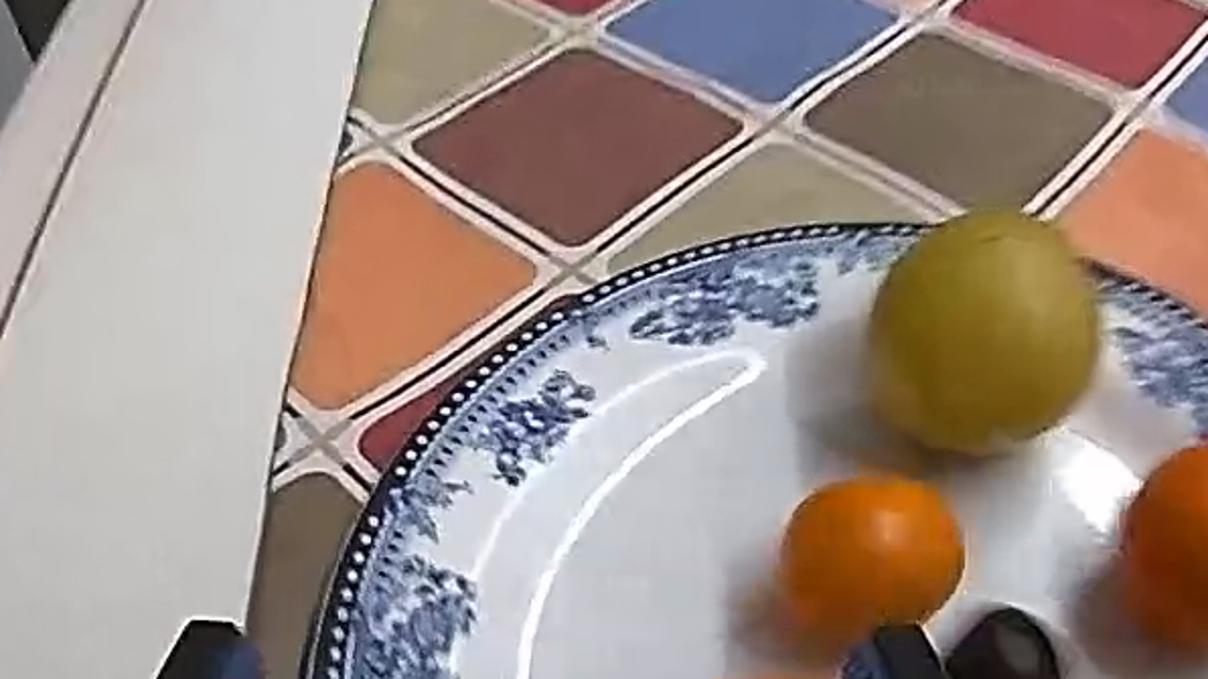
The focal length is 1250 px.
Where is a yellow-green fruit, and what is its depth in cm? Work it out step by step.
Location: (988, 333)
Endpoints: (985, 211), (985, 453)
Size in the image = 453 - 211 = 242 px
True size ≈ 4.7 cm
Depth = focal length * true size / size in the image = 1250 * 4.7 / 242 = 24.3 cm
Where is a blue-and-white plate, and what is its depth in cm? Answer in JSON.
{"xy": [548, 588], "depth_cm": 23.9}
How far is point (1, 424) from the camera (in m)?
0.289
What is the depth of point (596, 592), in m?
0.238
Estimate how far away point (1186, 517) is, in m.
0.202
